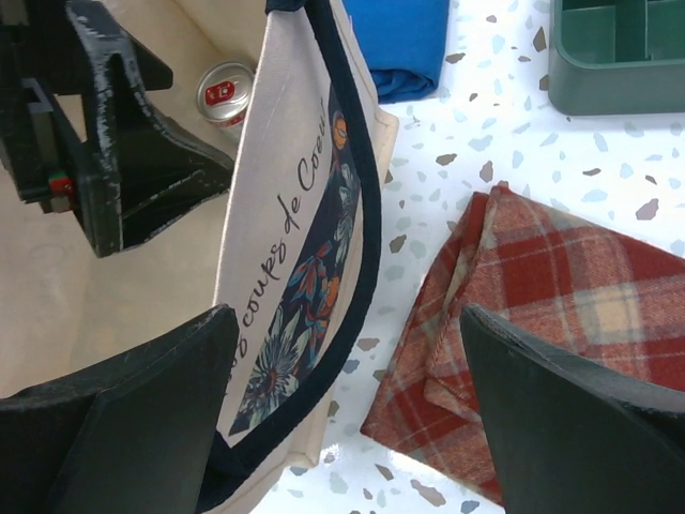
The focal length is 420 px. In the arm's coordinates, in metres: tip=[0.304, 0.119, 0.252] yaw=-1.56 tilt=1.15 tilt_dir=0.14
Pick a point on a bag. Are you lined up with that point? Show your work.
Bag: pixel (276, 218)
Going straight down, the gripper lands at: (421, 348)
Gap right in the image ≈ -0.034 m
Gap up in the image ≈ 0.043 m
Image right, in the arm's axes = (cos(yaw), sin(yaw)) = (cos(-1.56), sin(-1.56)) = (0.011, -1.000)
Image up, in the arm's axes = (-sin(yaw), cos(yaw)) = (1.000, 0.011)
Move = gap right · image right + gap up · image up = -0.034 · (0.011, -1.000) + 0.043 · (1.000, 0.011) = (0.043, 0.034) m
New position = tip + move = (0.304, 0.119) + (0.043, 0.034) = (0.347, 0.153) m
Distance to move = √(0.043² + 0.034²) = 0.055 m
Lined up (within 0.02 m)? 0.055 ≥ 0.02, so no
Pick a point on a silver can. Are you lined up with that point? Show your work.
Silver can: pixel (225, 90)
Going straight down, the gripper lands at: (421, 348)
Gap right in the image ≈ -0.124 m
Gap up in the image ≈ 0.186 m
Image right, in the arm's axes = (cos(yaw), sin(yaw)) = (cos(-1.56), sin(-1.56)) = (0.011, -1.000)
Image up, in the arm's axes = (-sin(yaw), cos(yaw)) = (1.000, 0.011)
Move = gap right · image right + gap up · image up = -0.124 · (0.011, -1.000) + 0.186 · (1.000, 0.011) = (0.185, 0.126) m
New position = tip + move = (0.304, 0.119) + (0.185, 0.126) = (0.489, 0.245) m
Distance to move = √(0.185² + 0.126²) = 0.224 m
Lined up (within 0.02 m)? 0.224 ≥ 0.02, so no
